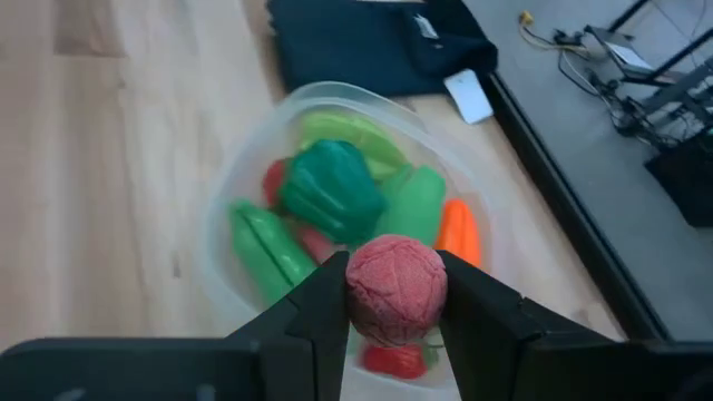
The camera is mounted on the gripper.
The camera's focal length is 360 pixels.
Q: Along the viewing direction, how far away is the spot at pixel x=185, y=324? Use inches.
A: 7.2 inches.
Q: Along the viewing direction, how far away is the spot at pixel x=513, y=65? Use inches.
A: 89.5 inches.
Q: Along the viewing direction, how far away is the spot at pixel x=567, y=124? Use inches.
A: 84.5 inches.
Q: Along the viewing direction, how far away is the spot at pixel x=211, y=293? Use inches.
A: 7.6 inches.
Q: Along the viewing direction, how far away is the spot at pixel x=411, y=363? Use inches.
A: 7.0 inches.
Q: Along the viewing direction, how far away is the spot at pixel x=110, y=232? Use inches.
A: 7.5 inches.
